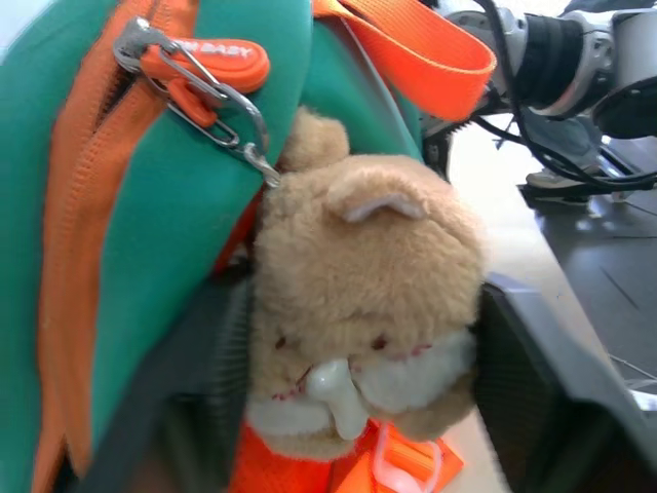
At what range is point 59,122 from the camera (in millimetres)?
88

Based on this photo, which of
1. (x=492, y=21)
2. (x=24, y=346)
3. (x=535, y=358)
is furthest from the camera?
(x=492, y=21)

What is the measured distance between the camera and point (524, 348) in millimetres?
68

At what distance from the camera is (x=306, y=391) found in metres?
0.09

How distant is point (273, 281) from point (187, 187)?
0.03 m

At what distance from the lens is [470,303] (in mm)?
82

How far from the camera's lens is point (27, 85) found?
0.09m

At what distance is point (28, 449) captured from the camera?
0.11 m

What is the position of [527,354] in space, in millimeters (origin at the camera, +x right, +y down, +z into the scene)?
(33, 18, 67)

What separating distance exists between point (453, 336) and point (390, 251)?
0.072 ft

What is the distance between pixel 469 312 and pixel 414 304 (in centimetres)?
1.2

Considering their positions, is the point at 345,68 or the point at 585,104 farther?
the point at 585,104

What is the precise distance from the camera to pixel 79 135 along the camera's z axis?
8.8 cm

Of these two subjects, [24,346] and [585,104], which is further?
[585,104]

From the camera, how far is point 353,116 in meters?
0.10

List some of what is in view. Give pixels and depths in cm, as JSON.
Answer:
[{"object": "tan plush toy", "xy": [359, 298], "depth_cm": 8.1}]

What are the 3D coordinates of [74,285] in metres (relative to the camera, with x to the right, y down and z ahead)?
(-0.056, 0.008, 0.089)
